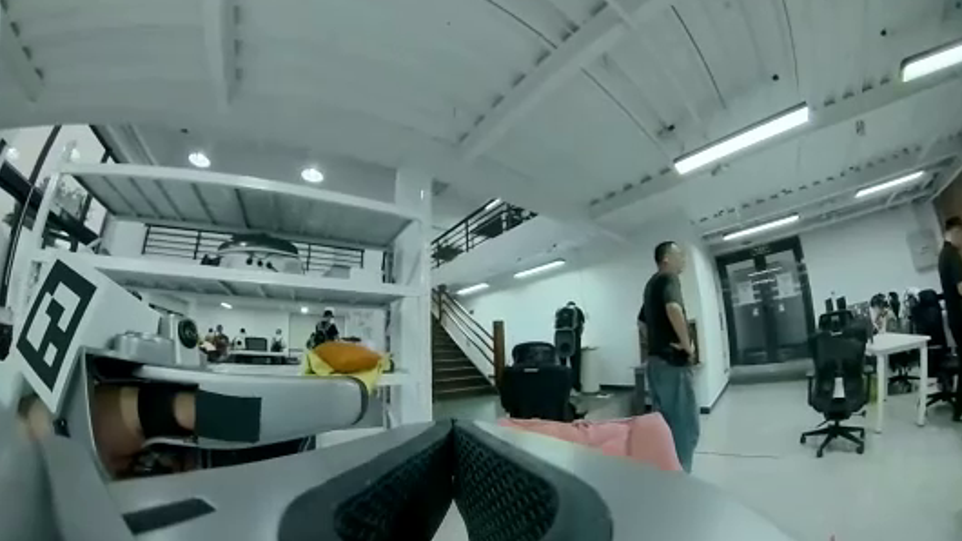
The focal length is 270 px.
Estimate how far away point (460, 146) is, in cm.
227.0
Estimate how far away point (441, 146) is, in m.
2.247
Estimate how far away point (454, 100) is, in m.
1.796
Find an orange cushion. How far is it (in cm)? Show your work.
Position in the image: (342, 354)
Endpoints: (322, 357), (380, 357)
Size in the image = 380 − 322 = 58 px
True size ≈ 25.1 cm
Depth = focal length × true size ÷ size in the image = 270 × 25.1 ÷ 58 = 116.8 cm
